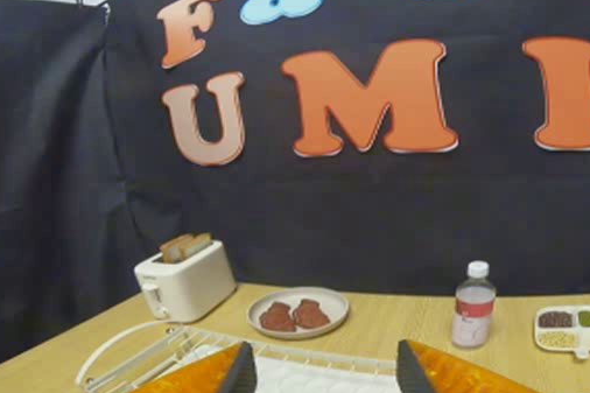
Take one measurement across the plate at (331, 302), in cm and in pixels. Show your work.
Physical size ≈ 20.3 cm
Opposite edges: (247, 313), (348, 313)
Size in pixels = 348 - 247 = 101 px
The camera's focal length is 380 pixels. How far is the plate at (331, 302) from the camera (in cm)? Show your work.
Distance = focal length * physical size / size in pixels = 380 * 20.3 / 101 = 76.4 cm
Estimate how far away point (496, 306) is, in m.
0.659
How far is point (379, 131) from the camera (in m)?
0.724
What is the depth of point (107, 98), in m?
1.053
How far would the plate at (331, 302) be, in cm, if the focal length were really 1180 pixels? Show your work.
Distance = focal length * physical size / size in pixels = 1180 * 20.3 / 101 = 237.2 cm
